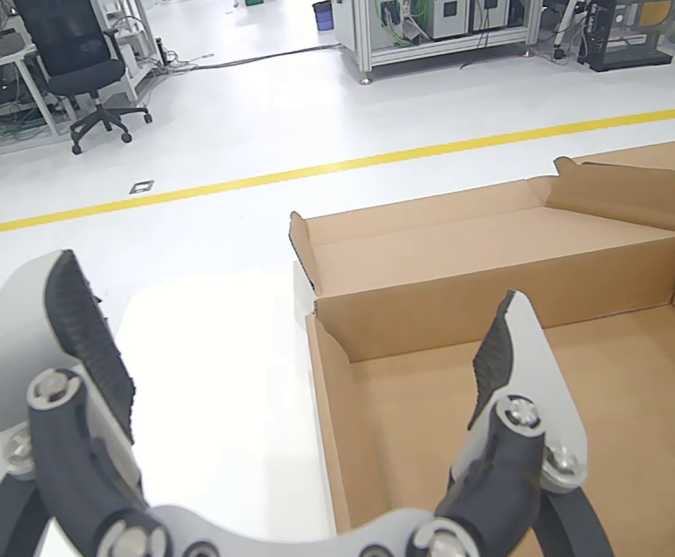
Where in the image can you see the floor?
[442, 95]

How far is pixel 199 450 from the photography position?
327 mm

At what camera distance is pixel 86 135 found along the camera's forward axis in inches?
119.80

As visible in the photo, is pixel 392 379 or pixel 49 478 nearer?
pixel 49 478

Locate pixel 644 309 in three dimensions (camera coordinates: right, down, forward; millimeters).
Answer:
(267, 27, 385)

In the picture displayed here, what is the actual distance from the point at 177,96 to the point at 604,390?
3771mm

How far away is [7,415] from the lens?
0.076m

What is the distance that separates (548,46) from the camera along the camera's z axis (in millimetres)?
3162

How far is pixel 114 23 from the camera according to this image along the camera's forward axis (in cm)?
311.9

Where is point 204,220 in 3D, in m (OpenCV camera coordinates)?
(-0.641, -0.278, 1.954)

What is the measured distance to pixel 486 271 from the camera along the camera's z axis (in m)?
0.354

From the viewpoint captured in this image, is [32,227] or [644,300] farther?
[32,227]

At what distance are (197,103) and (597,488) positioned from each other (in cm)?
351.5

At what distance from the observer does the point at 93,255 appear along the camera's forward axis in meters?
1.850

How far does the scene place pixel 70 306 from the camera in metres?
0.090

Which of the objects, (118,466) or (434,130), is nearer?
(118,466)

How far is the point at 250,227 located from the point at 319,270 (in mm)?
1513

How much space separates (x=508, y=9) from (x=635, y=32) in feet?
2.671
